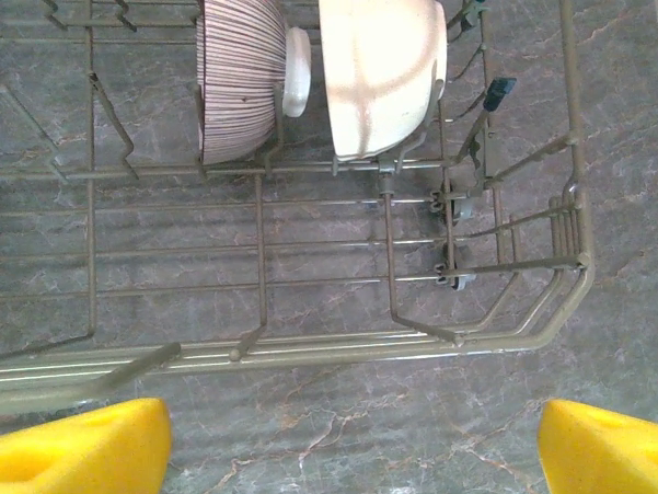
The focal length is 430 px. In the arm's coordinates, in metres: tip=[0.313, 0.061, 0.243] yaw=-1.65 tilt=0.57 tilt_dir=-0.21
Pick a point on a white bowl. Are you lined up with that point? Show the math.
White bowl: pixel (383, 46)
Going straight down, the gripper lands at: (340, 370)
Error right in the image ~ 0.023 m
Error up in the image ~ 0.146 m
Image right, in the arm's axes = (cos(yaw), sin(yaw)) = (cos(-1.65), sin(-1.65)) = (-0.079, -0.997)
Image up, in the arm's axes = (-sin(yaw), cos(yaw)) = (0.997, -0.079)
Move = error right * image right + error up * image up = 0.023 * (-0.079, -0.997) + 0.146 * (0.997, -0.079) = (0.144, -0.034) m
New position = tip + move = (0.313, 0.061) + (0.144, -0.034) = (0.457, 0.027) m
Length of the move = sqrt(0.144**2 + (-0.034)**2) = 0.148 m
Lined up (within 0.02 m)? 0.148 >= 0.02, so no
